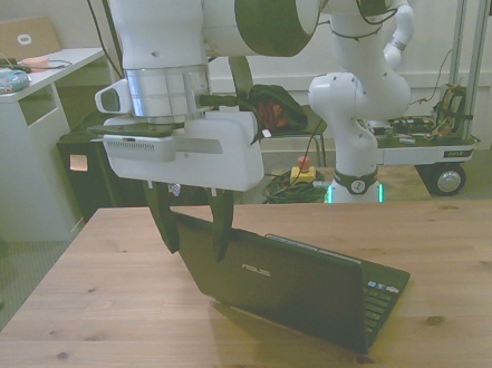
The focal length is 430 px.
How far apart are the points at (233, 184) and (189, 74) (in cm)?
11.5
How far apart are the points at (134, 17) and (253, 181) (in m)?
0.184
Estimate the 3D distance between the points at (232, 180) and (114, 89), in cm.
15.5
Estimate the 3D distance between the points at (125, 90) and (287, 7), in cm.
18.0
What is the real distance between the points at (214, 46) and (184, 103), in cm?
9.3
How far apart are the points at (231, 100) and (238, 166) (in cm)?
6.4
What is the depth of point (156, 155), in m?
0.483
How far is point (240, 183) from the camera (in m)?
0.447
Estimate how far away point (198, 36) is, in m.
0.432
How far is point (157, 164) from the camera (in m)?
0.488
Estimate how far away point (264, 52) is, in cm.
46.6
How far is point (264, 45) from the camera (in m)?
0.446
